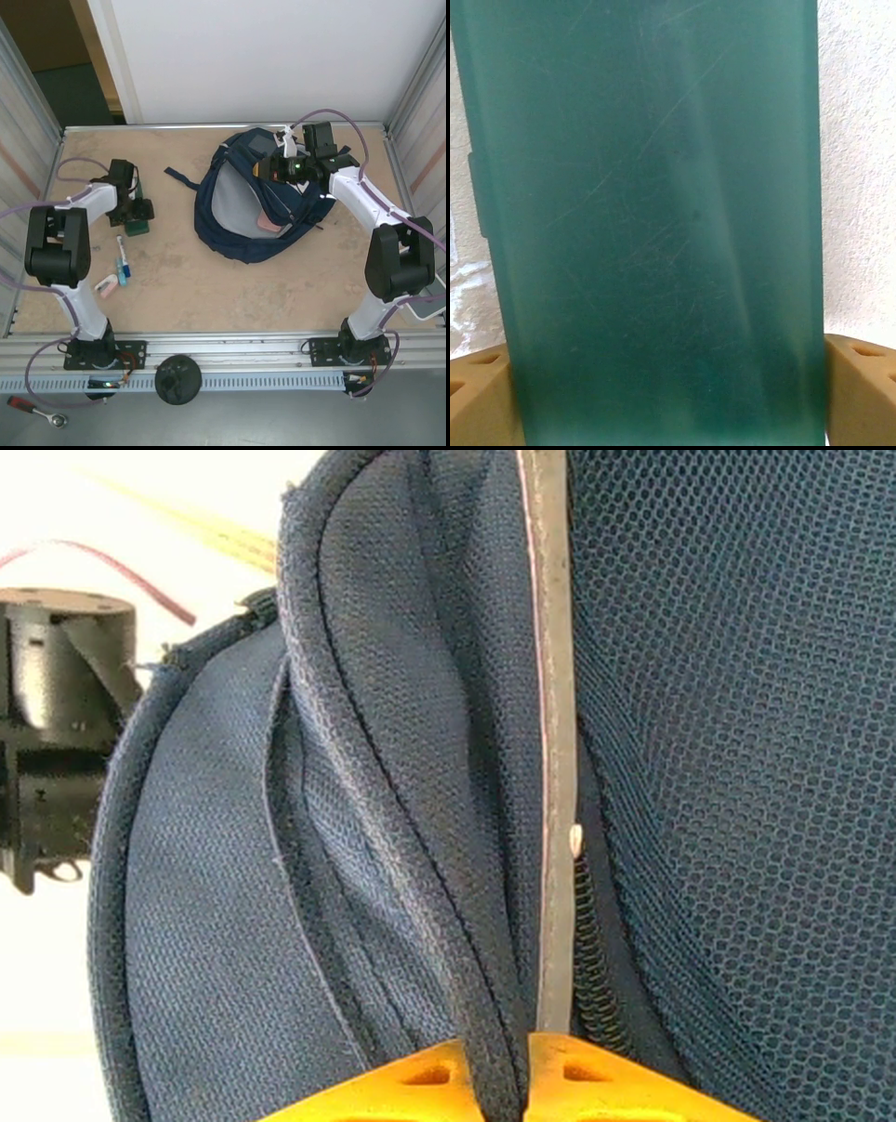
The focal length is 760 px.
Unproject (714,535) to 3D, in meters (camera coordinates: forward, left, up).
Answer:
(0.122, -0.044, 0.041)

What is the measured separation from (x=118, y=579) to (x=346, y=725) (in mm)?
645

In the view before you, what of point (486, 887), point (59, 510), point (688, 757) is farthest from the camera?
point (59, 510)

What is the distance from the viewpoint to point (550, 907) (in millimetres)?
97

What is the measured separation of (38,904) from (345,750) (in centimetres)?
71.9

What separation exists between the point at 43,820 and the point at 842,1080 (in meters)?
0.329

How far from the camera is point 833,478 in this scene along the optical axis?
0.128m

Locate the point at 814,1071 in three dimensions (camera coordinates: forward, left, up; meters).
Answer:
(0.107, -0.055, -0.043)

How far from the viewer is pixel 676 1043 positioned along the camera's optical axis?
107 mm

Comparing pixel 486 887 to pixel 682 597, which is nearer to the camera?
pixel 486 887

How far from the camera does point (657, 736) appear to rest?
117 mm

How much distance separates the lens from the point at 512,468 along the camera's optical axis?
4.15 inches

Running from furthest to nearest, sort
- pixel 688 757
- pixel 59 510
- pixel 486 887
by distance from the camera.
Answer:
pixel 59 510, pixel 688 757, pixel 486 887

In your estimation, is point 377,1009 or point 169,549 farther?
point 169,549

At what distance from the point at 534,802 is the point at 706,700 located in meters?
0.040

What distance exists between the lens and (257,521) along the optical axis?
27.13 inches

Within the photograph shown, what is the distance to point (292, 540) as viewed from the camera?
87 millimetres

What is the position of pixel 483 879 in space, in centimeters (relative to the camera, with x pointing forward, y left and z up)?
(8.5, -0.4, -1.1)

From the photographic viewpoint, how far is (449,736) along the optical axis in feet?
0.298

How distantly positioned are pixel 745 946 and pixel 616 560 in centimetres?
6.3

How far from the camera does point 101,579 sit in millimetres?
642

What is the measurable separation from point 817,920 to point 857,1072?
0.92 inches

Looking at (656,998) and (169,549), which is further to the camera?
(169,549)
